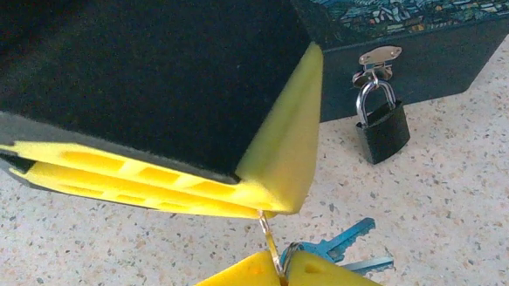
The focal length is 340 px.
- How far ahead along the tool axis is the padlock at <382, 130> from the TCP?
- 11.7 cm.
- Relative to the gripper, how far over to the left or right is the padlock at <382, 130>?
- Right: 5.8 cm.
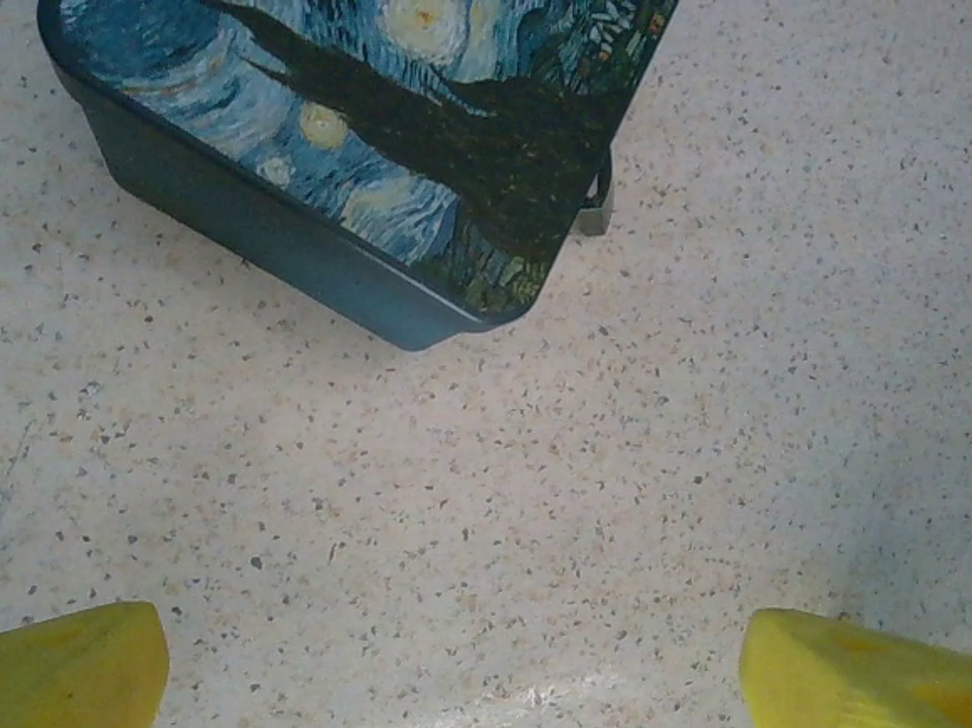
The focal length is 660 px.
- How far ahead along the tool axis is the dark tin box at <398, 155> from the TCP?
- 10.1 cm.
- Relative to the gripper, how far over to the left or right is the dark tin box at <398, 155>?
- Left: 1.4 cm.
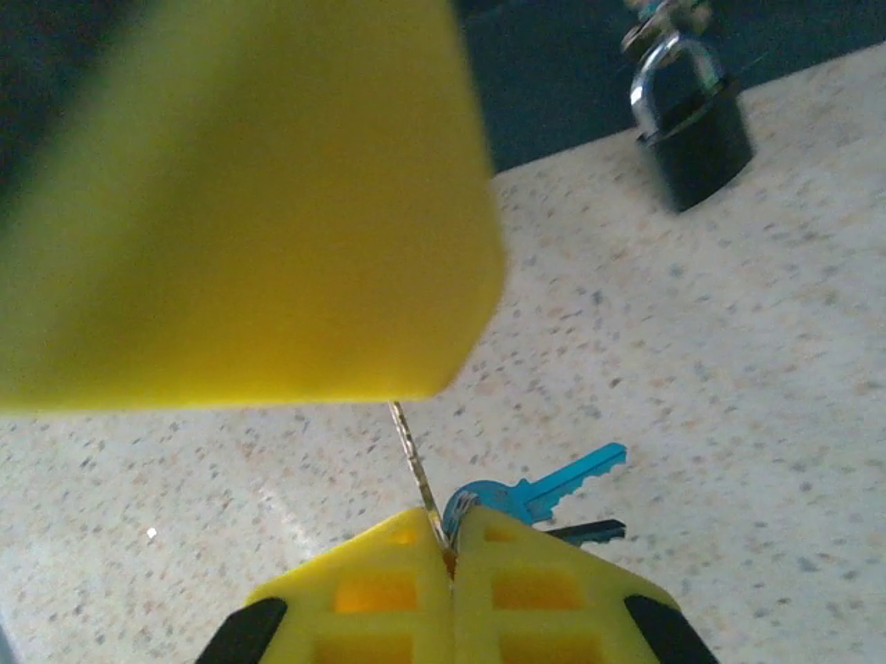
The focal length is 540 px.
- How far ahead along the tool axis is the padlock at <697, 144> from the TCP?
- 10.5 cm.
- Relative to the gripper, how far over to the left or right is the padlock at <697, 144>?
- Right: 7.5 cm.
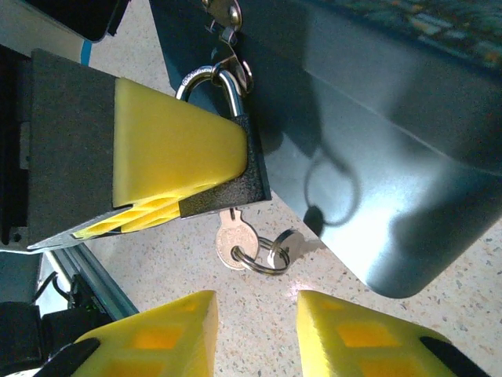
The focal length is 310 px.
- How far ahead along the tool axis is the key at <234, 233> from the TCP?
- 1.5 cm.
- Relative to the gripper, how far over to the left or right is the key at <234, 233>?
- Left: 0.7 cm.
